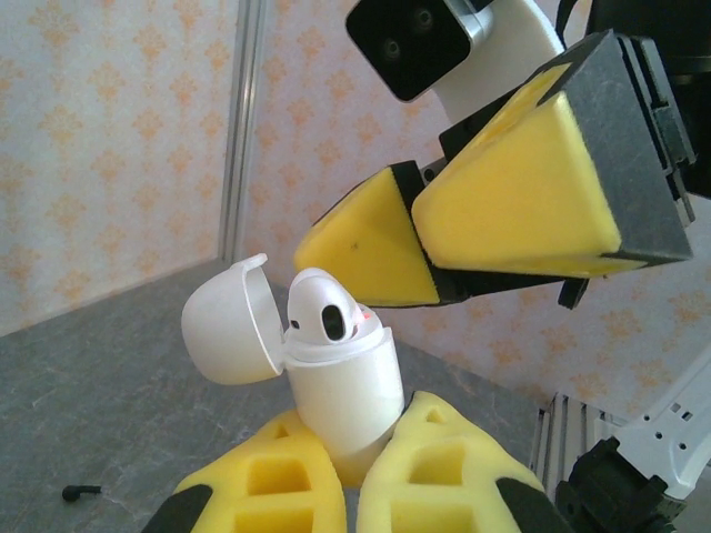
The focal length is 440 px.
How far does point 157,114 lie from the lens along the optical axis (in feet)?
2.369

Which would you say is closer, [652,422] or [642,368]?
[652,422]

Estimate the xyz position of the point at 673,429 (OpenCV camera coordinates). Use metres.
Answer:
(0.291, 0.145, 0.389)

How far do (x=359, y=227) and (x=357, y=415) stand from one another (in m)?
0.093

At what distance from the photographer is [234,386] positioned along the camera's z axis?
0.609 metres

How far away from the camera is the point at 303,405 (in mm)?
75

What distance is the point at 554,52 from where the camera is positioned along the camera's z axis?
15.3cm

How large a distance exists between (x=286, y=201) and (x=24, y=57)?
18.59 inches

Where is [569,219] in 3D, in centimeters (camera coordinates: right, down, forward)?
(4.4, -1.0, 8.7)

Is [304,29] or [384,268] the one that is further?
[304,29]

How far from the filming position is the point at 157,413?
21.17 inches

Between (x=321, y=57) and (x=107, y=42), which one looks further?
(x=321, y=57)

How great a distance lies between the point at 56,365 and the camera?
575 millimetres

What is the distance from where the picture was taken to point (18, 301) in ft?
2.060

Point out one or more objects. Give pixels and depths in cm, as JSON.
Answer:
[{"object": "white charging case", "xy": [347, 384], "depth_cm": 7.1}]

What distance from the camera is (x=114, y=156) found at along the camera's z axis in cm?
68.2

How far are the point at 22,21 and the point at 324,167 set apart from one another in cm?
48.0

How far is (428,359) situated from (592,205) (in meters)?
0.714
